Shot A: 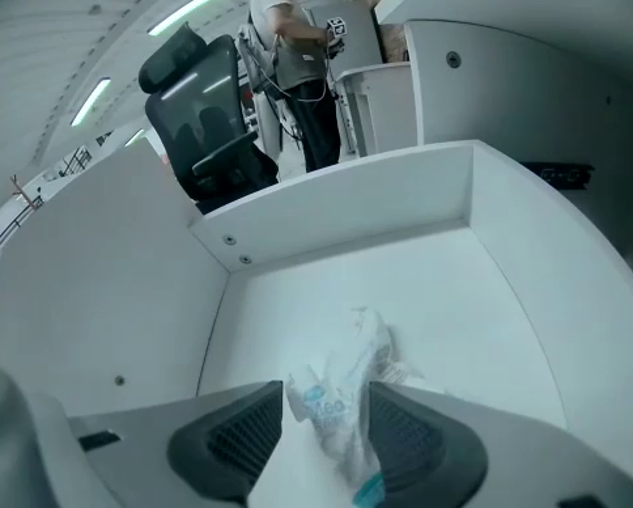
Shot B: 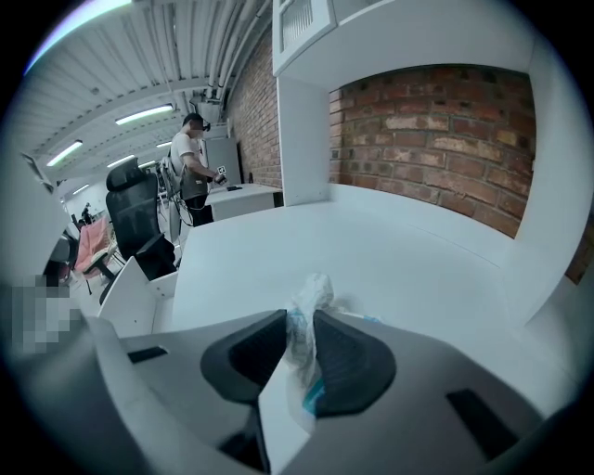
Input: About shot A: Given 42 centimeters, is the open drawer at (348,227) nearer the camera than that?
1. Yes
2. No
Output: 1
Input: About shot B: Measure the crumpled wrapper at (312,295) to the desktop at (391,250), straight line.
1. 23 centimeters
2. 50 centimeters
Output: 1
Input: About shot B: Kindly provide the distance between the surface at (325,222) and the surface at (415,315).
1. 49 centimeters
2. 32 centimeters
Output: 2
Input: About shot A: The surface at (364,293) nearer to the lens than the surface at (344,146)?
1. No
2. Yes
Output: 2
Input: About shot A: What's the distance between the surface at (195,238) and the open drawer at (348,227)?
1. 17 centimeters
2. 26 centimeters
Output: 1
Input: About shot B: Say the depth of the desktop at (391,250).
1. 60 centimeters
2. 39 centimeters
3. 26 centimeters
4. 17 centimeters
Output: 3
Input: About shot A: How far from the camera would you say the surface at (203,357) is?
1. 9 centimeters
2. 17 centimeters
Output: 2
